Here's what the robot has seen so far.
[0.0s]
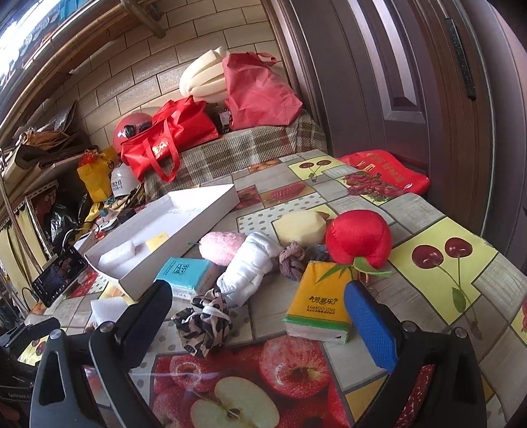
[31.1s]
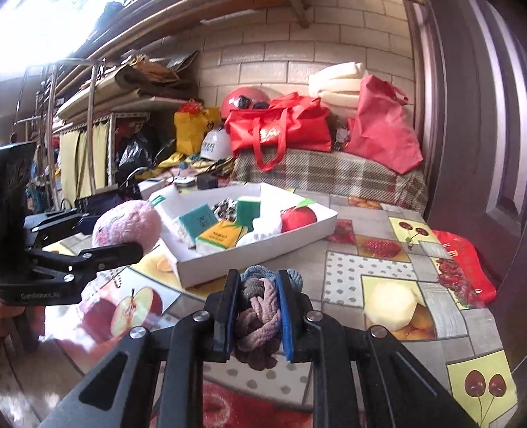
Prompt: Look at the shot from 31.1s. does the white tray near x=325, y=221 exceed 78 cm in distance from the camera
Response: No

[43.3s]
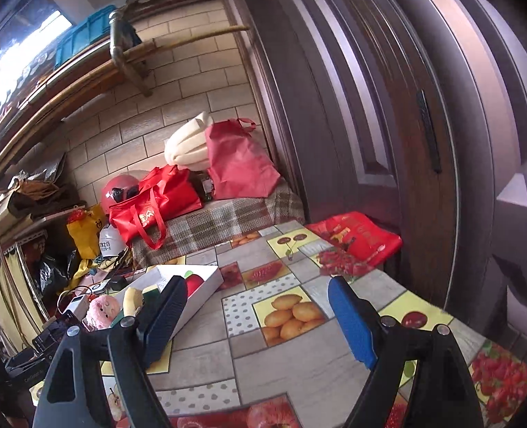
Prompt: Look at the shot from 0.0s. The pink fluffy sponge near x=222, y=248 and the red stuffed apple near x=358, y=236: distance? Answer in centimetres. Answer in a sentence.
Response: The red stuffed apple near x=358, y=236 lies at a distance from the pink fluffy sponge near x=222, y=248 of about 14.8 cm.

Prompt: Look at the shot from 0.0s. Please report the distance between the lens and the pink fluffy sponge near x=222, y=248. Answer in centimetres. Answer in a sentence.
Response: The range from the camera to the pink fluffy sponge near x=222, y=248 is 24.0 cm.

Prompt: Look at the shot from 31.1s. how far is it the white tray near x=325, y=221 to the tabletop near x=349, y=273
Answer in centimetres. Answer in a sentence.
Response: The Euclidean distance from the white tray near x=325, y=221 to the tabletop near x=349, y=273 measures 10.7 cm.

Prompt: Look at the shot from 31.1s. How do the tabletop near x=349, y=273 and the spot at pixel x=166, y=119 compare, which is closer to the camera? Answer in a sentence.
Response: From the camera's viewpoint, the closer of the tabletop near x=349, y=273 and the spot at pixel x=166, y=119 is the tabletop near x=349, y=273.

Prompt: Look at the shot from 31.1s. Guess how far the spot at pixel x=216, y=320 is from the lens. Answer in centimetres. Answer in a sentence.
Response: The range from the camera to the spot at pixel x=216, y=320 is 7.3 cm.

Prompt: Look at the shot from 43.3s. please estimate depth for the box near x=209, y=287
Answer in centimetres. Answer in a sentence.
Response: Measured from the camera, the box near x=209, y=287 is 43.2 cm away.

